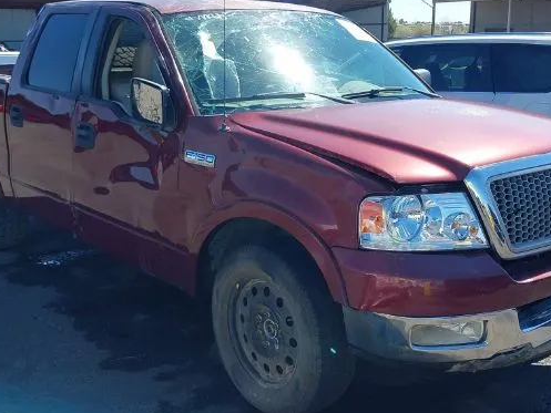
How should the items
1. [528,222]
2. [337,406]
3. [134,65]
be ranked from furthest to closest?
[134,65], [337,406], [528,222]

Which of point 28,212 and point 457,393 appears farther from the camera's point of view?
point 28,212

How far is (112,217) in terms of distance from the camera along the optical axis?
4456 millimetres

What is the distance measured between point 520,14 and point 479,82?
34.9 m

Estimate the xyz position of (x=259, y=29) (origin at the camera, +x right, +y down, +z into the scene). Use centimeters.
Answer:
(-9, -106, 437)

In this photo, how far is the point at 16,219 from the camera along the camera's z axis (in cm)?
619

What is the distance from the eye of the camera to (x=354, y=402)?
3.75 m

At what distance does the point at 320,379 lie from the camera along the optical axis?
323 centimetres

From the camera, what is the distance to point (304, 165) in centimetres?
317

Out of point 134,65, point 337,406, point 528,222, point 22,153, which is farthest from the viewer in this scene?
point 22,153

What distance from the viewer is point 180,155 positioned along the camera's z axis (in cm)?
380

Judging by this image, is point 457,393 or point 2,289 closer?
point 457,393

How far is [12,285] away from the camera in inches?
218

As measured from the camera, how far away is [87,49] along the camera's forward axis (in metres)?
4.67

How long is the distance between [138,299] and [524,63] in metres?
3.95

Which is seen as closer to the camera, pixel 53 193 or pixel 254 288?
pixel 254 288

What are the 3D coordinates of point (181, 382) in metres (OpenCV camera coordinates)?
(-0.51, 0.95, 4.00)

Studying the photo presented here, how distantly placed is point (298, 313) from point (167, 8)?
2112 mm

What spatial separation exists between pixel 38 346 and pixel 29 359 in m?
0.18

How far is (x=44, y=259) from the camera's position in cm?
615

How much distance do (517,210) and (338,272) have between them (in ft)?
2.67

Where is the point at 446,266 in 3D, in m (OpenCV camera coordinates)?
(0.68, 0.24, 2.89)

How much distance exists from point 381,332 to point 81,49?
2871 mm
